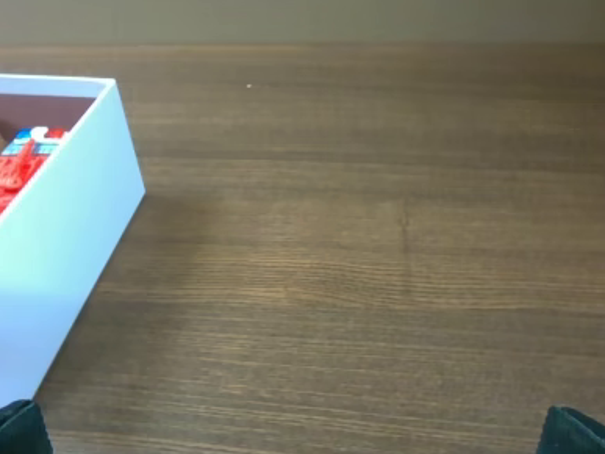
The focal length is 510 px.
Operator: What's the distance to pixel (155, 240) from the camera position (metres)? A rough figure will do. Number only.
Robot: 0.35
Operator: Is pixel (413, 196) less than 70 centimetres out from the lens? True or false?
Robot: True.
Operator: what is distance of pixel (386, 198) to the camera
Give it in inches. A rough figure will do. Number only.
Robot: 15
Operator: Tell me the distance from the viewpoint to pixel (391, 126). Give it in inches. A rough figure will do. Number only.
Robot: 18
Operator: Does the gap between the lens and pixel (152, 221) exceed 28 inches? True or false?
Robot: False.
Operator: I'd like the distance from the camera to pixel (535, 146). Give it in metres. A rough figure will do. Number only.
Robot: 0.43
